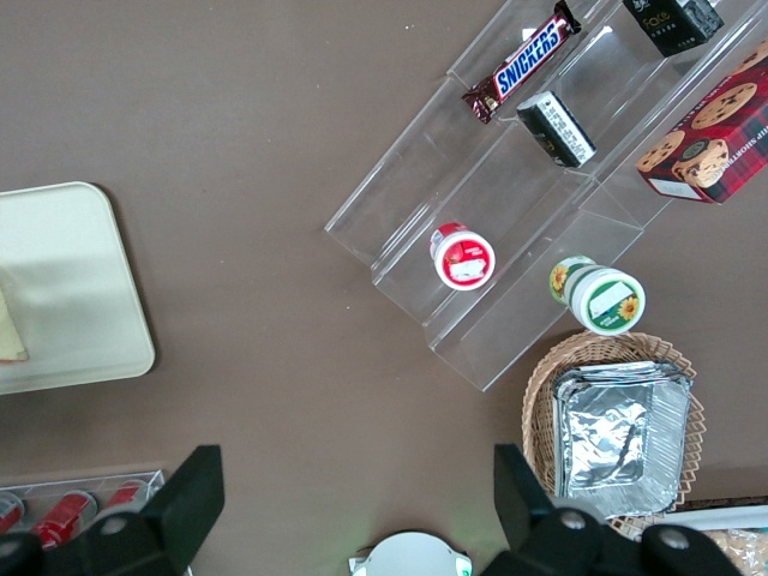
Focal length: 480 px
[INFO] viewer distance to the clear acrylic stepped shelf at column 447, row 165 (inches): 23
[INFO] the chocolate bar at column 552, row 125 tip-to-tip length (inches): 3
